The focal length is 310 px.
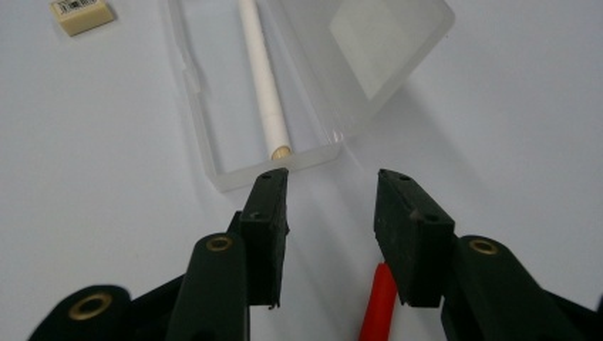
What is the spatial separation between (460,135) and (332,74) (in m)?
0.085

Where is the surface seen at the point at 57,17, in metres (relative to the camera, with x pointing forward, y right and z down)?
(0.206, -0.163, -0.102)

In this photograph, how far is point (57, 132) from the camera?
0.592ft

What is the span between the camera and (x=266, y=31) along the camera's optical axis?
0.220 m

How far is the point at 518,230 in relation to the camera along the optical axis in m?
0.159

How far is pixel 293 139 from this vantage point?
0.593 ft

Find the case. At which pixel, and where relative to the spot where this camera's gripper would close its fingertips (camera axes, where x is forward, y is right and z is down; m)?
(214,107), offset (0.078, -0.062, -0.045)

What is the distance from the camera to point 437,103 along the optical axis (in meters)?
0.195

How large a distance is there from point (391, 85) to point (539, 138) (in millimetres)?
117

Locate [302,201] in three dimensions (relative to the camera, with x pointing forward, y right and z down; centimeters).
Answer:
(16.4, 0.1, 1.6)

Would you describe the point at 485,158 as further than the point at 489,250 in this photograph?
Yes

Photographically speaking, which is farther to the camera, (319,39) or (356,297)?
(319,39)

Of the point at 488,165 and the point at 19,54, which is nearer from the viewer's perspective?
the point at 488,165

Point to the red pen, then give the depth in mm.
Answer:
[377, 304], 135 mm

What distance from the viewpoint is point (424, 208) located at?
0.074 metres

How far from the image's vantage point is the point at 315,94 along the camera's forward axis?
0.644 ft

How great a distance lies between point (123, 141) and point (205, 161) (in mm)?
51

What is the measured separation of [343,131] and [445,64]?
95 mm

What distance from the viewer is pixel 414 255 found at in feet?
0.232
